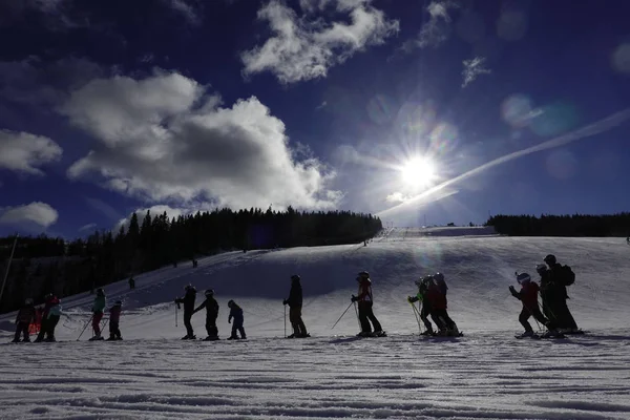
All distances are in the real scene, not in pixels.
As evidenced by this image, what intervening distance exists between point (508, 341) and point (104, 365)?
7191 millimetres

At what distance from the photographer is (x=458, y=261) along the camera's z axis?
114 feet

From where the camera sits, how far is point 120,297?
32.1 m

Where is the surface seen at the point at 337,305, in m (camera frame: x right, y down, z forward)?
(1.37, 5.78, 26.27)

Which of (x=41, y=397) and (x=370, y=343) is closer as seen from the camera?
(x=41, y=397)

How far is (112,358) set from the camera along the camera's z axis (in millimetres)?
6656

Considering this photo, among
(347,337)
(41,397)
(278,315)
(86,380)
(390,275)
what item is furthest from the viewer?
(390,275)

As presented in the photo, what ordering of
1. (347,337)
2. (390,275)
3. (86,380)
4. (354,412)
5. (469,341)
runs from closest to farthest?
(354,412), (86,380), (469,341), (347,337), (390,275)

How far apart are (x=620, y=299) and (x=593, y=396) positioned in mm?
25293

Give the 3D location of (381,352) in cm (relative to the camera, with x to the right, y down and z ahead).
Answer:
(111, 236, 718)

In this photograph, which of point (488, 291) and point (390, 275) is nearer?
point (488, 291)

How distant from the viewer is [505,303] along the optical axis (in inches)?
942

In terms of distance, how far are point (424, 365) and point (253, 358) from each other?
2.64 metres

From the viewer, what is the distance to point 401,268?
34.3 metres

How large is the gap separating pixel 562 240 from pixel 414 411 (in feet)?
146

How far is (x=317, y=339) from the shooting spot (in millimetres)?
10914

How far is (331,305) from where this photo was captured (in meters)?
26.4

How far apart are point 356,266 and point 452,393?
3363 centimetres

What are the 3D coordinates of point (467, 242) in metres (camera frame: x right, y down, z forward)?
(15.21, 3.19, 43.00)

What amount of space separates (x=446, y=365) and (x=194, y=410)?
3.32 metres

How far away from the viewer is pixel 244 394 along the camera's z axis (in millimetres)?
3449

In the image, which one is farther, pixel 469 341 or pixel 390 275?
pixel 390 275

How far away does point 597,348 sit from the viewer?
670 cm
